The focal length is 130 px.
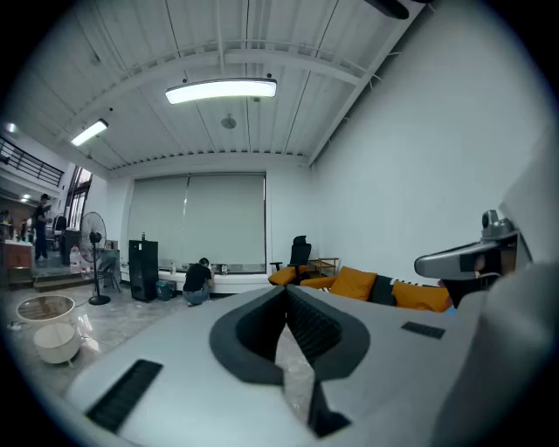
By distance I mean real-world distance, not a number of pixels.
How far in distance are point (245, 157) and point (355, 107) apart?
6.840ft

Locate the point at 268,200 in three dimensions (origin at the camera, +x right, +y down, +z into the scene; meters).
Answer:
(-0.227, -0.413, 2.487)

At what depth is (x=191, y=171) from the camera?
2.39m

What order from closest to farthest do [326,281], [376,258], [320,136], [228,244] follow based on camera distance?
[376,258] → [326,281] → [320,136] → [228,244]

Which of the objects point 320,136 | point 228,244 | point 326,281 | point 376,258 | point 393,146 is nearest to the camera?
point 393,146

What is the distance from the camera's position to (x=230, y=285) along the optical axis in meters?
2.18

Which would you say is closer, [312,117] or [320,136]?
[312,117]

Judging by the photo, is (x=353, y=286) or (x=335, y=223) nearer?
(x=353, y=286)

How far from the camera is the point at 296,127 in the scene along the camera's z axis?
6.139 feet

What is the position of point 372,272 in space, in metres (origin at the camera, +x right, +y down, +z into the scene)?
(0.918, 0.510, 1.114)

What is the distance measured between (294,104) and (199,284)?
9.544 feet

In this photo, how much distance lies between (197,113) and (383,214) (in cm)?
265.9

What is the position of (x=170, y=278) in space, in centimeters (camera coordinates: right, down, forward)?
(-209.3, 107.4, 197.8)

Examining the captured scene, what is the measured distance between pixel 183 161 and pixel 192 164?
239mm

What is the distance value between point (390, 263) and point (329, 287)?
83.1 centimetres

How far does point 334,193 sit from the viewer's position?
1.99 metres

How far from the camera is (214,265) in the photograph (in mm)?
2333

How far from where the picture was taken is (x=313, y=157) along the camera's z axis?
7.928 feet

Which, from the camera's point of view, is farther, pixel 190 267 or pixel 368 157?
pixel 190 267

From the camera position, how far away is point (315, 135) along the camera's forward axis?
2.04 m

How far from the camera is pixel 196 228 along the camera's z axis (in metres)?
2.37

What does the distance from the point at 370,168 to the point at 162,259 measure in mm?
3819

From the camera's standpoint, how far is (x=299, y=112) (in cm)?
156.0
